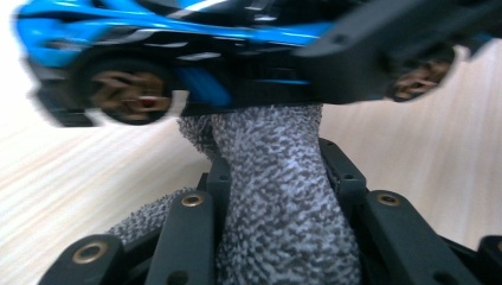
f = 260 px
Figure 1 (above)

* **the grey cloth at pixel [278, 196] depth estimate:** 6 centimetres
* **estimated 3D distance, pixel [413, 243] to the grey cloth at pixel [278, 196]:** 3 centimetres
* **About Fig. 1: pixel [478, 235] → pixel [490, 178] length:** 5 centimetres
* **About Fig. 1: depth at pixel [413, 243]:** 5 centimetres
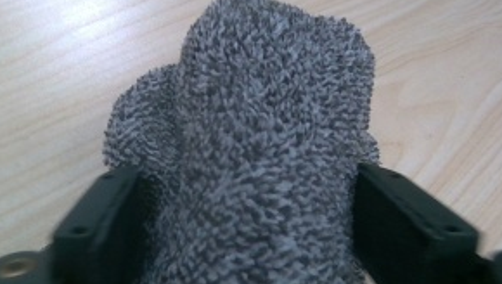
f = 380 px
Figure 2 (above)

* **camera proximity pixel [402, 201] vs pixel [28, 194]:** Pixel [402, 201]
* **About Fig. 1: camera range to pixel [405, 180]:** 17 centimetres
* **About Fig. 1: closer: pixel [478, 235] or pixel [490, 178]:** Pixel [478, 235]
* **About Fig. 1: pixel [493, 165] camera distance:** 19 centimetres
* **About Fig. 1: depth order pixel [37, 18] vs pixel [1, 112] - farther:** Pixel [1, 112]
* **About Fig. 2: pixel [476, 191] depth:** 15 centimetres
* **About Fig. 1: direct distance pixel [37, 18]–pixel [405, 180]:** 20 centimetres
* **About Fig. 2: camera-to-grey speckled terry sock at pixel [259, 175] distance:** 8 centimetres
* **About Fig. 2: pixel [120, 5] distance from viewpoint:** 18 centimetres
